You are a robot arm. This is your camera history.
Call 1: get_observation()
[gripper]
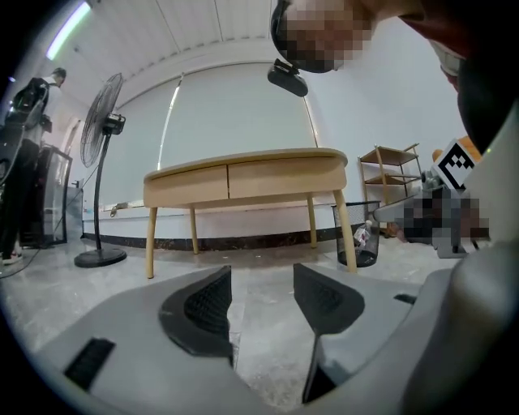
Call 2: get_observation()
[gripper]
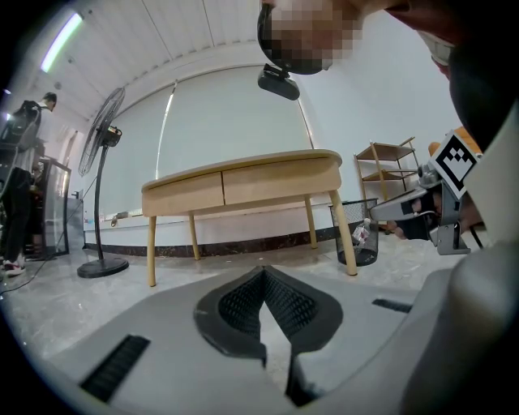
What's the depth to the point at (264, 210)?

91.6cm

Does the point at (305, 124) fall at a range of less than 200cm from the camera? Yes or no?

Yes

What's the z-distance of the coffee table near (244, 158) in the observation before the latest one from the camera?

36.9cm

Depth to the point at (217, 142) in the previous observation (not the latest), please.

113.6cm

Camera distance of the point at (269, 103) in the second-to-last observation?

118.1cm

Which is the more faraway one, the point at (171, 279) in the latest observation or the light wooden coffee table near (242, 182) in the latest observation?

The point at (171, 279) in the latest observation

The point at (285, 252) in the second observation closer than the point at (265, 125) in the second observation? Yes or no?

Yes

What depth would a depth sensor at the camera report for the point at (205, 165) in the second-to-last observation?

38.6cm

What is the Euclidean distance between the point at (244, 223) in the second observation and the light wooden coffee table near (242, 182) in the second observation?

55.7cm

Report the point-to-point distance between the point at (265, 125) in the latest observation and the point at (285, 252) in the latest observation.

126.0cm

